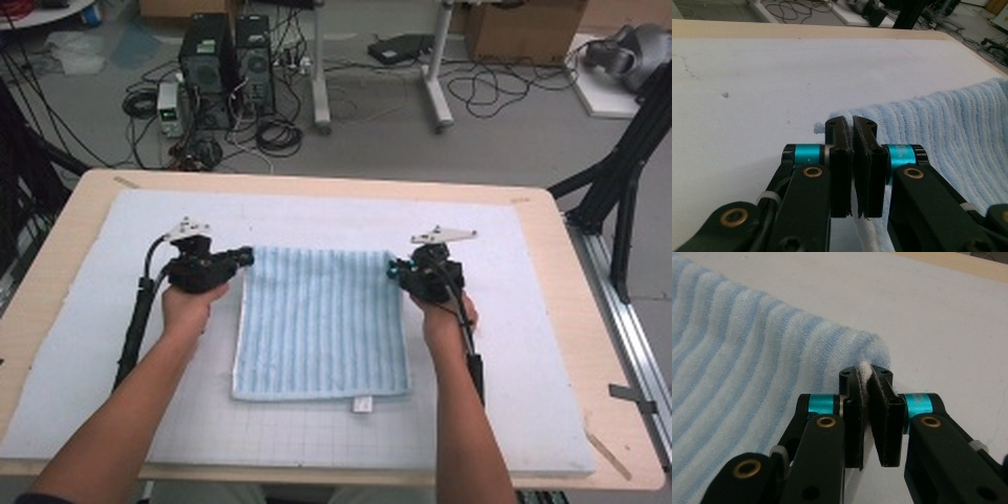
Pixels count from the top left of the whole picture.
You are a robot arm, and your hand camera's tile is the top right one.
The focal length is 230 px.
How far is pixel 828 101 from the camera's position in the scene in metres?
0.233

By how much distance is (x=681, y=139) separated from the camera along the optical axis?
15.1cm

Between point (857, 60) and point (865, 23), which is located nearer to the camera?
point (857, 60)

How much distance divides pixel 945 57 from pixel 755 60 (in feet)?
1.175

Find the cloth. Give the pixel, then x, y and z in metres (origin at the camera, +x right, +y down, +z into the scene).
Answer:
[971,142], at (0.122, 0.015, 0.219)

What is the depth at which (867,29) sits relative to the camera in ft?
1.409

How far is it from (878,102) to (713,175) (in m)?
0.182

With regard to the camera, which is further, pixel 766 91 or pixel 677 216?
pixel 766 91

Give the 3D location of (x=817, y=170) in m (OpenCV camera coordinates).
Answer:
(-0.007, 0.014, 0.071)

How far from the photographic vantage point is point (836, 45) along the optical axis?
1.065ft

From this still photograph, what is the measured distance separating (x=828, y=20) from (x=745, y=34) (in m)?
1.942

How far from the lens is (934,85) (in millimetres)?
341

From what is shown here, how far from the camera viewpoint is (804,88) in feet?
0.768

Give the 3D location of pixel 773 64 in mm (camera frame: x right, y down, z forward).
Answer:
(-73, -67, 245)

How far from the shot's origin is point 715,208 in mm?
130

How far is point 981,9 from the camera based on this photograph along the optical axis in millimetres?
4130

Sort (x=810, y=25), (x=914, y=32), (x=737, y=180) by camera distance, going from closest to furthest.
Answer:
1. (x=737, y=180)
2. (x=810, y=25)
3. (x=914, y=32)

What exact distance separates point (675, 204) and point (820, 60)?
215mm
